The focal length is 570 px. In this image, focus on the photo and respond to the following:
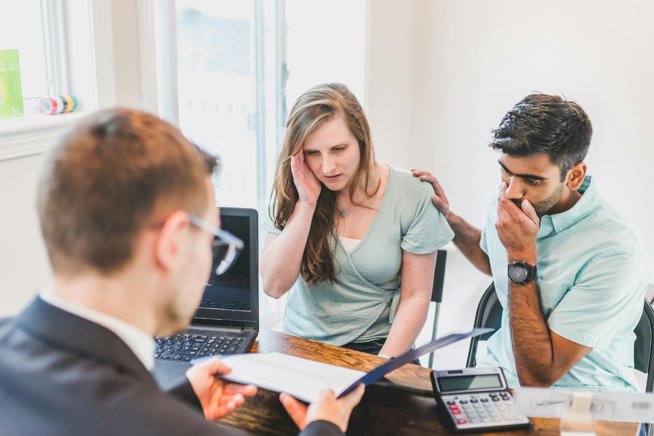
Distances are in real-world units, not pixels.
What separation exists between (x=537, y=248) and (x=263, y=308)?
5.61 ft

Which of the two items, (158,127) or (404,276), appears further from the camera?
(404,276)

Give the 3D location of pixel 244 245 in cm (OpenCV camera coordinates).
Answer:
(-18, 6, 125)

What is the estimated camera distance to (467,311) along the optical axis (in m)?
3.17

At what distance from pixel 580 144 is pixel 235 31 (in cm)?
167

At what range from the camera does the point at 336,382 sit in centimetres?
101

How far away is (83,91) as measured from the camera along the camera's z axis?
5.45ft

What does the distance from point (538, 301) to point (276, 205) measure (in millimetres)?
734

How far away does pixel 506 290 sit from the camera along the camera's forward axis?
5.02 feet

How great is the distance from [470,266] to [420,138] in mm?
927

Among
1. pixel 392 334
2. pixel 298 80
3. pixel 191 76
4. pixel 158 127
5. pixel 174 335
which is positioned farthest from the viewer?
pixel 298 80

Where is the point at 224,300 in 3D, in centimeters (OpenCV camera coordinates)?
(-23, 18, 128)

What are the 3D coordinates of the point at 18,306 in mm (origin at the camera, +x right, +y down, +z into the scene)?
(-789, 227, 1469)

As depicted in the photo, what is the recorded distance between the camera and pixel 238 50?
258 centimetres

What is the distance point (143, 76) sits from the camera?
5.85 feet

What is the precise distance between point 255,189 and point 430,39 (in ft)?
5.58

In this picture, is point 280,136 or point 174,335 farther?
point 280,136

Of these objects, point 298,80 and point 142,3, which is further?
point 298,80

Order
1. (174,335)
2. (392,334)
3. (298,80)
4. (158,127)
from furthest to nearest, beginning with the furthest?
(298,80), (392,334), (174,335), (158,127)

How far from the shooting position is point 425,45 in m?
3.74

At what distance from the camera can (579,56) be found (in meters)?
3.27

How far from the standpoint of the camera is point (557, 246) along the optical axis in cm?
141

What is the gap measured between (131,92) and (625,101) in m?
2.68
